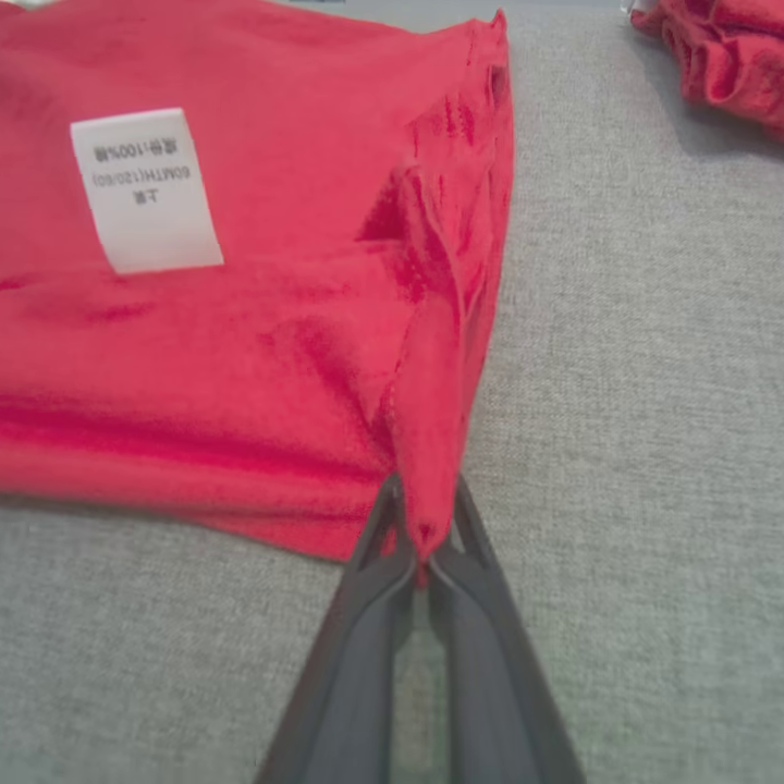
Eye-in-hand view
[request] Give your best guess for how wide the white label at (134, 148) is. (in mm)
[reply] approx. 24 mm
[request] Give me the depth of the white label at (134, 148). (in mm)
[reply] approx. 106 mm
